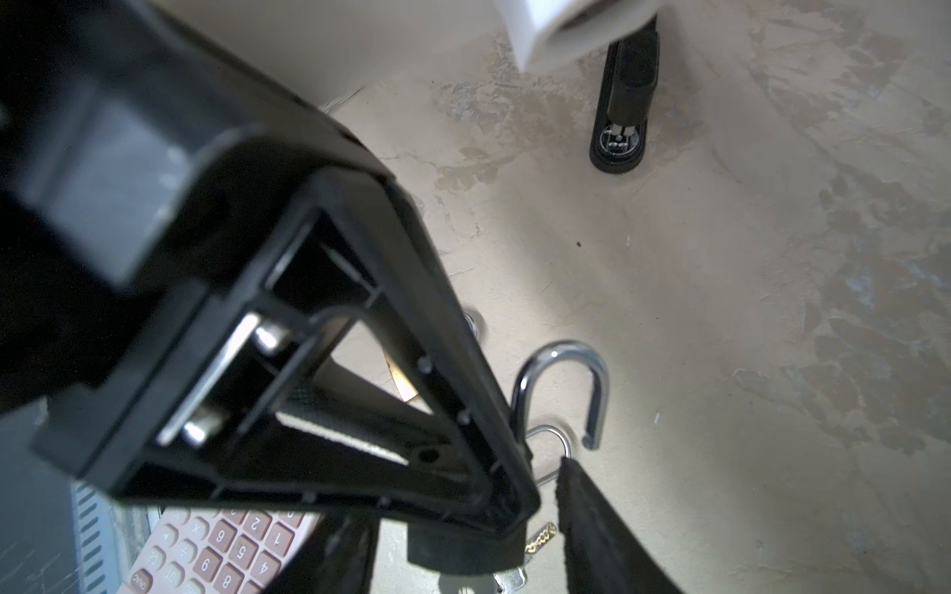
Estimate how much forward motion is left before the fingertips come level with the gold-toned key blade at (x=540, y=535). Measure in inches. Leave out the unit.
2.5

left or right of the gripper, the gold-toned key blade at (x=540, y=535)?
right

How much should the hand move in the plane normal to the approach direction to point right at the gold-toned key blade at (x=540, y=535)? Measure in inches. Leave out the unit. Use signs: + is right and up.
1.8, -5.4

